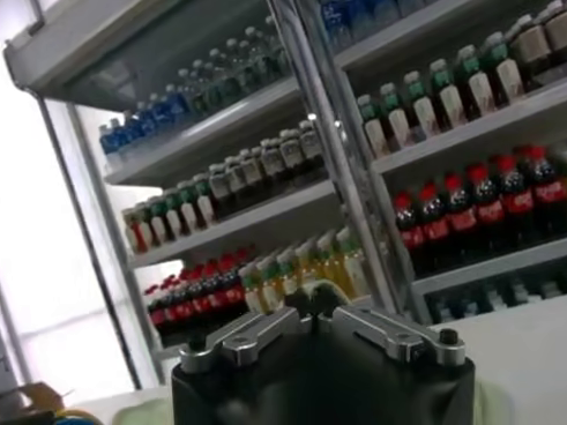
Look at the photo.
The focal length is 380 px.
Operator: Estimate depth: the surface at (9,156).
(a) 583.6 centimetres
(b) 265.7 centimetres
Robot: (b) 265.7 centimetres
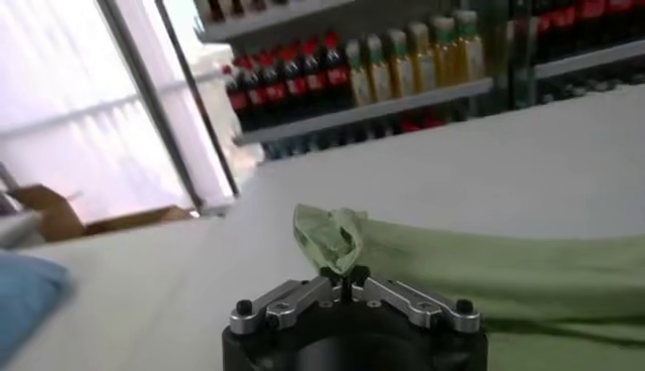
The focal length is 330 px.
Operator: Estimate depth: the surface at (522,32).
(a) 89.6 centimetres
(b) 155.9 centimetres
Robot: (a) 89.6 centimetres
